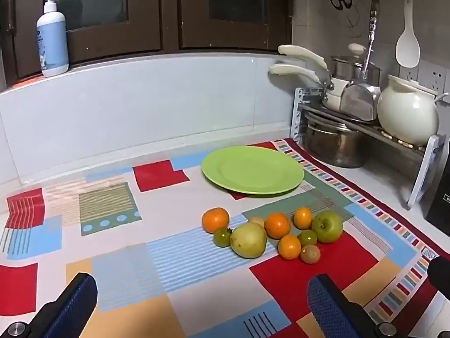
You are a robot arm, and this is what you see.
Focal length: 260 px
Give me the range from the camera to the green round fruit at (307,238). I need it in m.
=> The camera is 0.342m from the green round fruit at (307,238).
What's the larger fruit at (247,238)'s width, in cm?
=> About 4.8cm, judging by the image.
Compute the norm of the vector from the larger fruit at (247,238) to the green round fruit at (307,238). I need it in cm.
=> 9.4cm
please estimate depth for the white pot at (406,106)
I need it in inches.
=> That's 13.9in.
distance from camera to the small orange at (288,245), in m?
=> I'd say 0.328m.
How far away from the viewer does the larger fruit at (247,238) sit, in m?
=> It's 0.325m away.
